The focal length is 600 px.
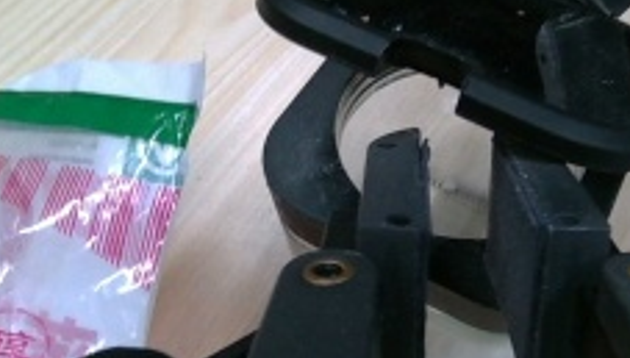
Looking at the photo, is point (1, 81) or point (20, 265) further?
point (1, 81)

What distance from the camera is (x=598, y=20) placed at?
0.401 feet

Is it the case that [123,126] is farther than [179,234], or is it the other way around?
[179,234]

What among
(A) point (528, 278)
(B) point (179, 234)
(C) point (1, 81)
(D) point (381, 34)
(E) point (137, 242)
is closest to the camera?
(A) point (528, 278)

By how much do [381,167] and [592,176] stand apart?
5.3 centimetres

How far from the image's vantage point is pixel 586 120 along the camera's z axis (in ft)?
0.32

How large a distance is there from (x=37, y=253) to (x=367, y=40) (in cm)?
10.3

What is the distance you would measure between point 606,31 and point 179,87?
0.11 meters

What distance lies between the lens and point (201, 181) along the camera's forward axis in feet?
0.75

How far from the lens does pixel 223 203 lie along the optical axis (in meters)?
0.22

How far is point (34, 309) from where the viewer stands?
0.512 ft

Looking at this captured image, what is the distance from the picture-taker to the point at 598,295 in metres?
0.07

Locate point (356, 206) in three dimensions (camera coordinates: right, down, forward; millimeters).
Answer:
(7, 5, 104)

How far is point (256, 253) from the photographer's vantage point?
0.697 feet

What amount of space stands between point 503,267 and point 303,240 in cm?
5.1

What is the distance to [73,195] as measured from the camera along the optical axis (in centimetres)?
16.1

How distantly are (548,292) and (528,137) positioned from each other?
0.03 meters

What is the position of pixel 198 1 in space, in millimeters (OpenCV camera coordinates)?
(-50, -79, 281)

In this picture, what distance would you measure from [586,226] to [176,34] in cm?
22.9

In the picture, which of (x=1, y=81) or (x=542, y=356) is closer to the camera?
(x=542, y=356)

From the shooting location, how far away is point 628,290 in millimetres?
66

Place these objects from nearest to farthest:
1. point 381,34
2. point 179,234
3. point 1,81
point 381,34
point 179,234
point 1,81

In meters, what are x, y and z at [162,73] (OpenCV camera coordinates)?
(-0.039, -0.028, 0.169)
